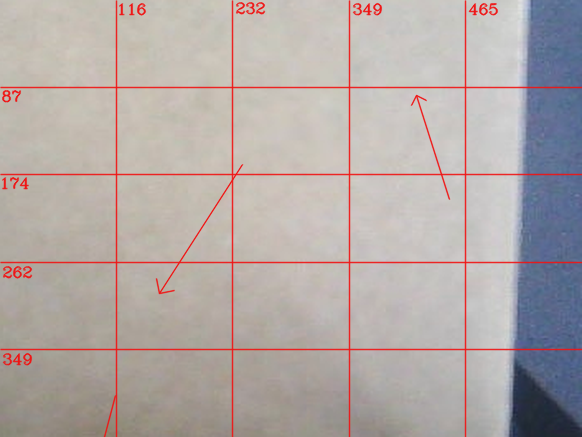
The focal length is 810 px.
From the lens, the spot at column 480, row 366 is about 79 mm away.
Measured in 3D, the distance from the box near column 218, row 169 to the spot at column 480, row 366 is 30 mm.
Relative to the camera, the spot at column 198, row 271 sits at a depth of 74 mm.
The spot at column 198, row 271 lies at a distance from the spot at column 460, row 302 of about 24 mm.
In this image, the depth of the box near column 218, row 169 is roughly 74 mm.
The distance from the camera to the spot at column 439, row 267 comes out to 77 mm.
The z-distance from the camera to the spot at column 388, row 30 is 75 mm.
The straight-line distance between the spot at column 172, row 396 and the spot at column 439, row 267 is 27 mm.
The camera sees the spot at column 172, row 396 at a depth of 74 mm.
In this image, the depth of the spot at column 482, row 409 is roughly 79 mm.
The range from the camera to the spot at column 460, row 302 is 78 mm.
